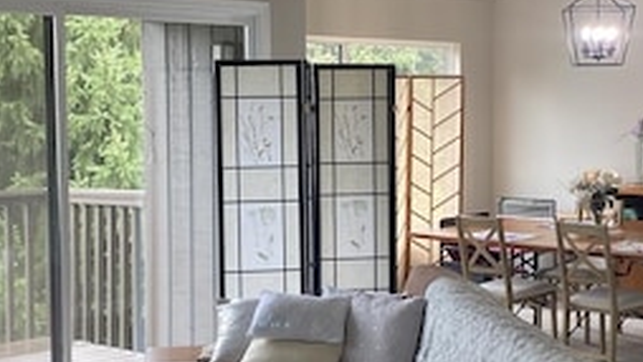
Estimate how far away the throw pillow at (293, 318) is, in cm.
445.7
